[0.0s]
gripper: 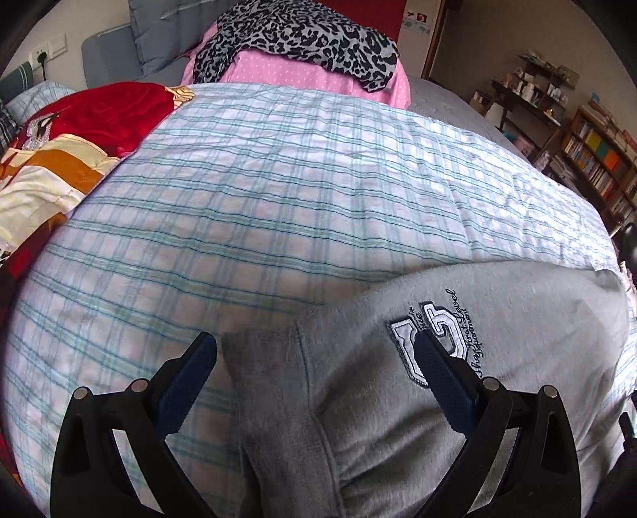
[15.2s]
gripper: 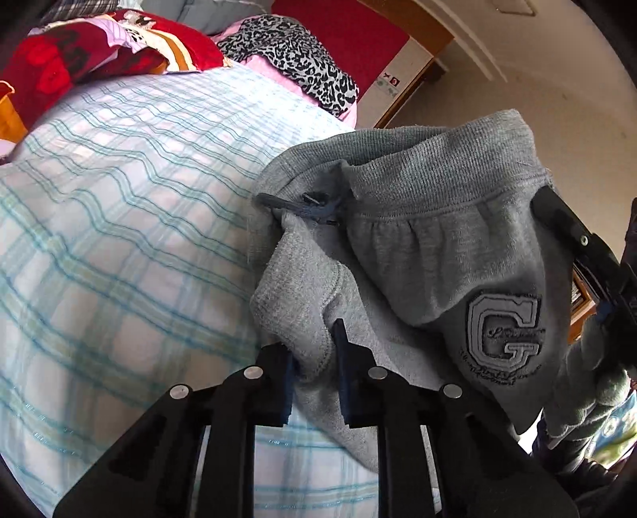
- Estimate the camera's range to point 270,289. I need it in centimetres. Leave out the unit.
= 9.3
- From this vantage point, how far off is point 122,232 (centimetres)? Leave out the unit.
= 10.2
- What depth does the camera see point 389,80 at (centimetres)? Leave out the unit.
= 297.2
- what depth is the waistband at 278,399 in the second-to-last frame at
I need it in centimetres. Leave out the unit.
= 10.6
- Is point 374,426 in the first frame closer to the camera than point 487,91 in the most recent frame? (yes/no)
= yes
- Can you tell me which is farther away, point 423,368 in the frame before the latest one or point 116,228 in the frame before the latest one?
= point 116,228 in the frame before the latest one
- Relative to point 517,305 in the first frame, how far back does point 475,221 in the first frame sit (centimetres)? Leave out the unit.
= 7.8
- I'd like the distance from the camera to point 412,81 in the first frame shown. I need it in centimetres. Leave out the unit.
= 156.2
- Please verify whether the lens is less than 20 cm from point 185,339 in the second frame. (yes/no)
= yes
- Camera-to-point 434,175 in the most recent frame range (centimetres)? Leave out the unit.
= 10.7
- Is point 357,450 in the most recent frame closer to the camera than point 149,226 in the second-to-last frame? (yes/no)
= yes
